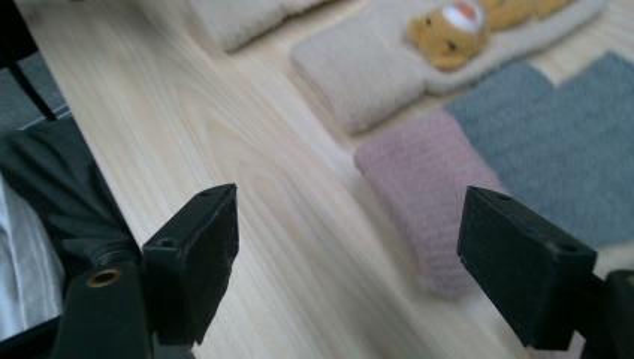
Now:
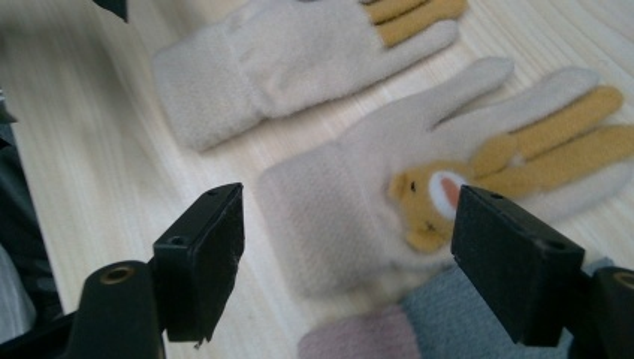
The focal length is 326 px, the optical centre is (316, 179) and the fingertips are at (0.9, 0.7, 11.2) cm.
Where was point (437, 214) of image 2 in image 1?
[455, 30]
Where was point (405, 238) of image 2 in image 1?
[432, 64]
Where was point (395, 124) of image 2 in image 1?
out of view
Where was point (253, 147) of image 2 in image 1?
[278, 43]
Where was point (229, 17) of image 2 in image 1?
out of view
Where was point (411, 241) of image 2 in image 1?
[440, 64]
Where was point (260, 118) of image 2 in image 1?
[283, 14]
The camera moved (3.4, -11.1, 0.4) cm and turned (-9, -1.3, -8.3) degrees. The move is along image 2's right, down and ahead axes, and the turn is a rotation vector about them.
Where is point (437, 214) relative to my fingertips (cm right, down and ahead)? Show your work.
Same point in image 1: (455, 30)
Lens distortion: small
Corrected for the turn = (455, 30) rotated by (9, 1.3, 8.3) degrees = (502, -14)
Parallax in y = -14 - 214 = -228 px
Pixels from centre = -14 - 179 = -193 px
Depth = (focal length * move down - pixels from centre * move ahead) / parallax = (326 * (-11.1) - (-193) * 0.4) / (-228) = (-3618.6 - (-77.2)) / (-228) = -3541.4 / (-228) = 15.5 cm
Right of the camera = (x - centre x) * depth / focal length = (437 - 316) * 15.5 / 326 = 5.8 cm
Down from the camera = (y - centre y) * depth / focal length = (214 - 179) * 15.5 / 326 = 1.7 cm
From the fingertips = (right, down, depth) - fingertips = (5.8, 1.7, 15.5) - (0.9, 0.7, 11.2) = (4.9, 1.0, 4.3) cm
Between the fingers? no
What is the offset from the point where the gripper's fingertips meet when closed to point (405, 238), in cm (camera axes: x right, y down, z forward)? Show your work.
Same point in image 1: (432, 64)
Lens distortion: small
Corrected for the turn = (432, 64) rotated by (9, 1.3, 8.3) degrees = (469, 22)
Parallax in y = 22 - 238 = -216 px
Pixels from centre = 22 - 179 = -157 px
Depth = (focal length * move down - pixels from centre * move ahead) / parallax = (326 * (-11.1) - (-157) * 0.4) / (-216) = (-3618.6 - (-62.8)) / (-216) = -3555.8 / (-216) = 16.5 cm
Right of the camera = (x - centre x) * depth / focal length = (405 - 316) * 16.5 / 326 = 4.5 cm
Down from the camera = (y - centre y) * depth / focal length = (238 - 179) * 16.5 / 326 = 3.0 cm
From the fingertips = (right, down, depth) - fingertips = (4.5, 3.0, 16.5) - (0.9, 0.7, 11.2) = (3.6, 2.3, 5.3) cm
Between the fingers? no
